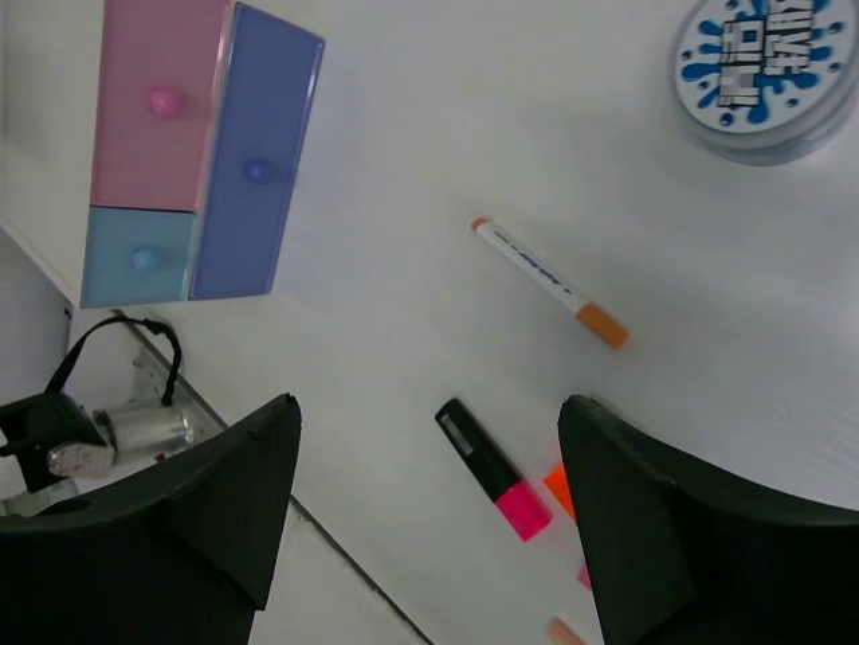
Q1. In the direction the gripper is pointing, would moving 100 mm leave the fingertips short of the pink drawer at x=163, y=47? Return JSON.
A1. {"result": true}

Q2. To bring the light blue drawer at x=138, y=249 over to the pink drawer at x=163, y=47, does the robot need to move it down or up in the image? Return JSON.
A2. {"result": "up"}

Q3. are my fingertips left of the pink drawer at x=163, y=47? Return JSON.
A3. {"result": false}

Q4. Is the light blue drawer at x=138, y=249 over to the right of my hand? Return JSON.
A4. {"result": false}

